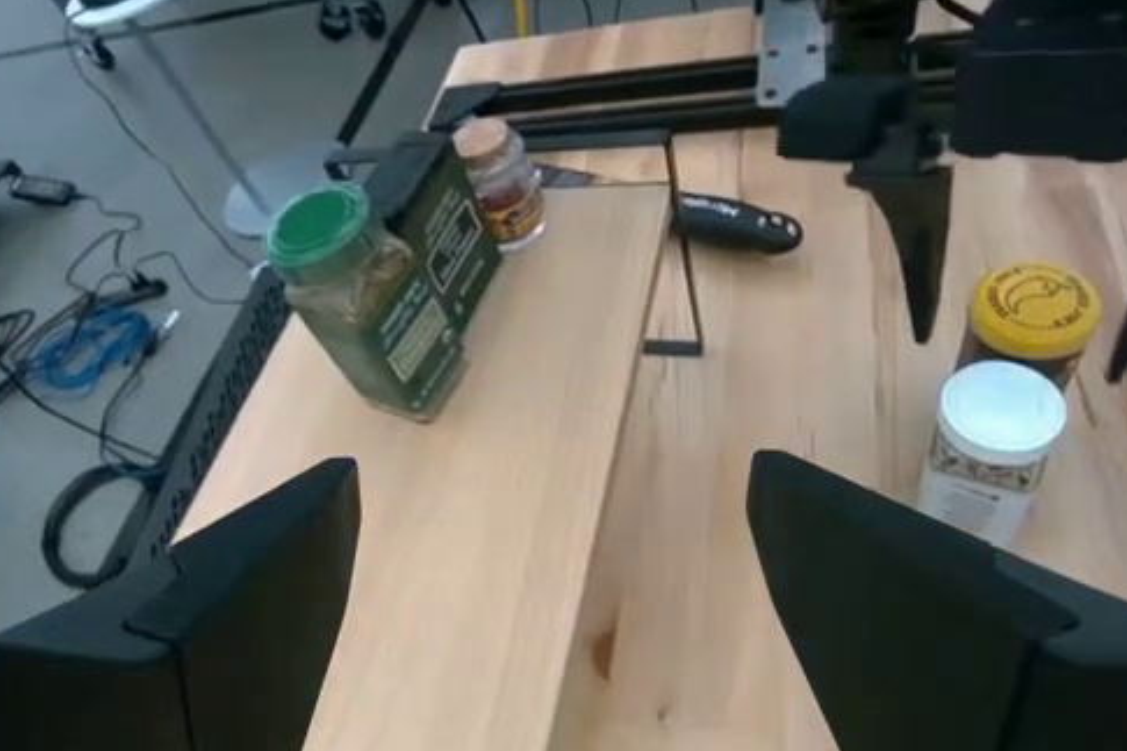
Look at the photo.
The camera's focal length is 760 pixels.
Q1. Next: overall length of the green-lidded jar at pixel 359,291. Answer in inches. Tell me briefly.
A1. close to 4.3 inches

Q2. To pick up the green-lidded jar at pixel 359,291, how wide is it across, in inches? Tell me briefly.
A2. I'd estimate 2.0 inches.

